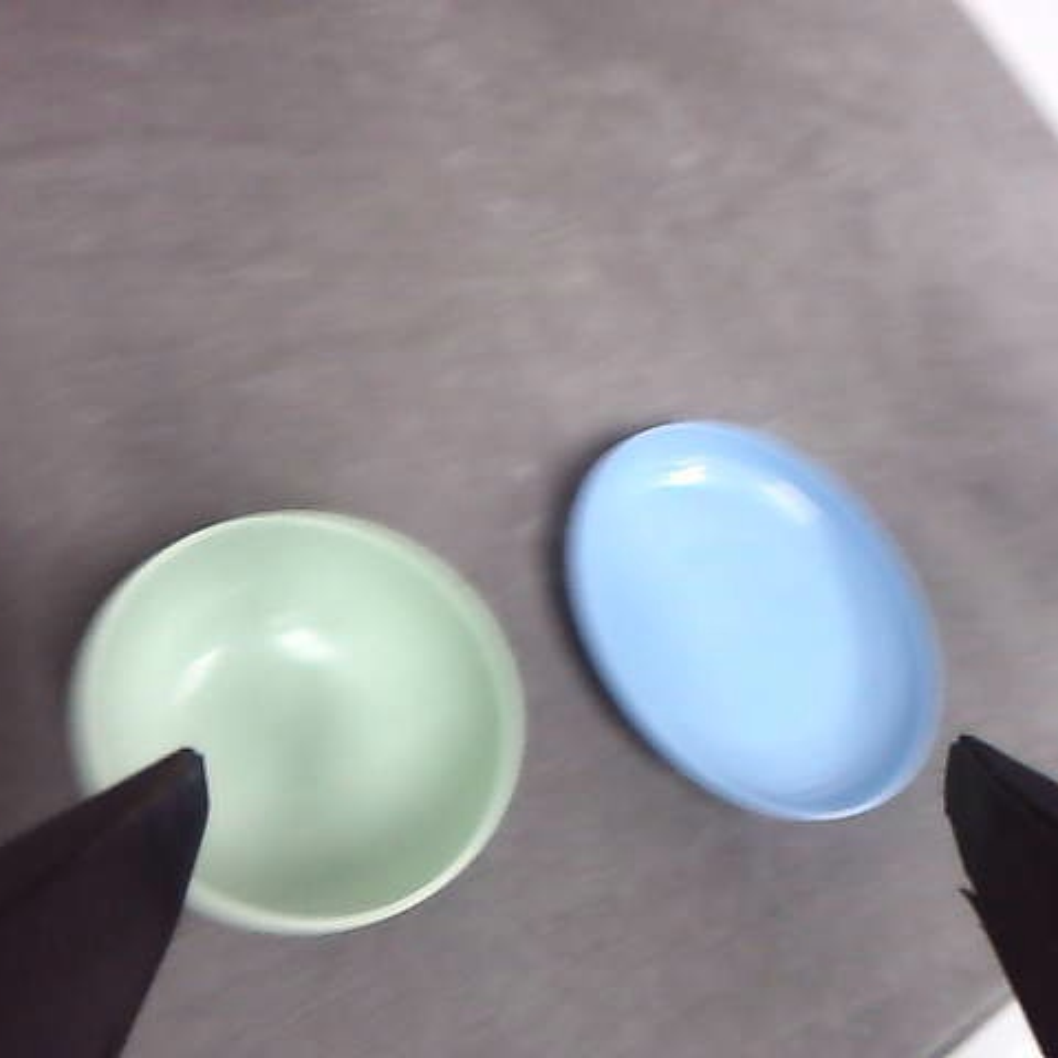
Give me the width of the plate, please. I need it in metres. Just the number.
0.200
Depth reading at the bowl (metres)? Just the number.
0.364
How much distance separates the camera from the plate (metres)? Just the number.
0.487
